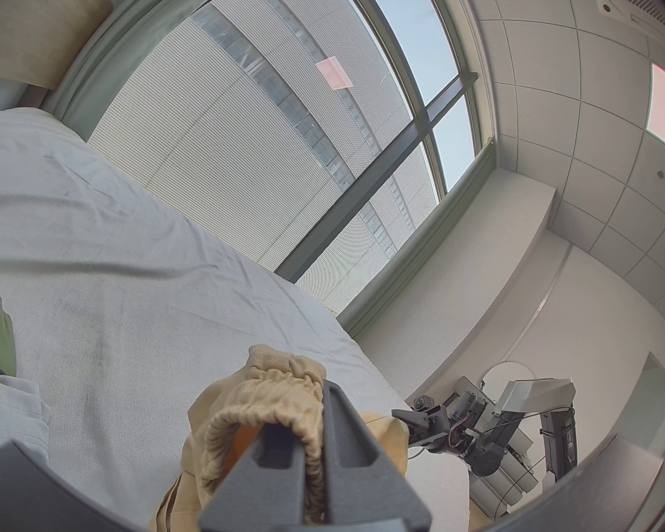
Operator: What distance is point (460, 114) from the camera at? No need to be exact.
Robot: 1.8 m.
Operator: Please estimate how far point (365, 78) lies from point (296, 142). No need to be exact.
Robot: 0.7 m.
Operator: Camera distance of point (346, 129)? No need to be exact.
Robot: 1.3 m.
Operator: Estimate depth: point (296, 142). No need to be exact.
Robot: 1.1 m.
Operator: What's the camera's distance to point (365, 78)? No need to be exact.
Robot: 1.1 m.
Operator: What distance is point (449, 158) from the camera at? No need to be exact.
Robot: 1.9 m.
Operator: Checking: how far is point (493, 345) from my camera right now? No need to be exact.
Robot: 2.1 m.
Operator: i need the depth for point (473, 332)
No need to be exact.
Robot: 1.8 m.
